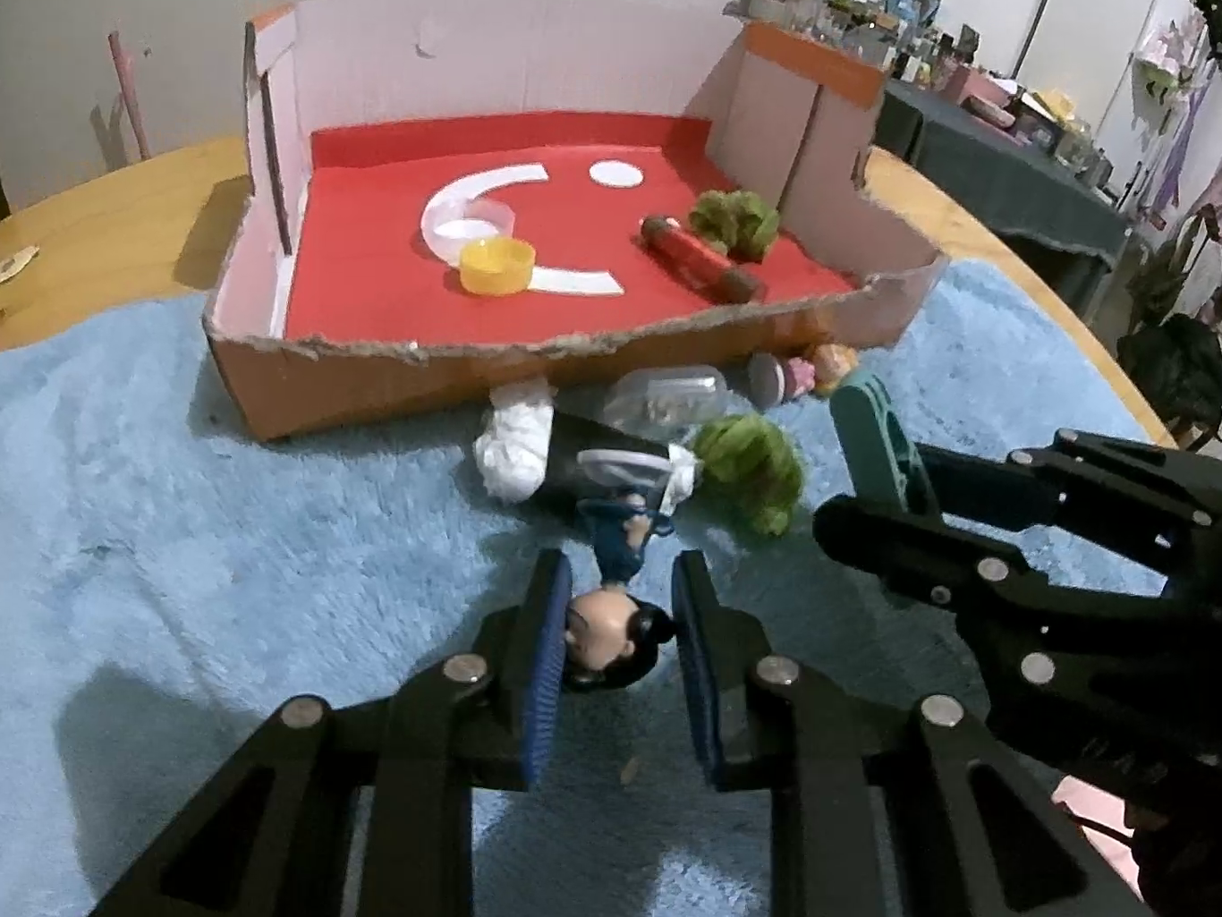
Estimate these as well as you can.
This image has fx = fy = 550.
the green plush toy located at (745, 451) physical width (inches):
0.9
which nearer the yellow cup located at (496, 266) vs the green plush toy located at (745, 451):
green plush toy
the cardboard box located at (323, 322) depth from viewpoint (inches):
7.1
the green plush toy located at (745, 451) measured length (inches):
1.4
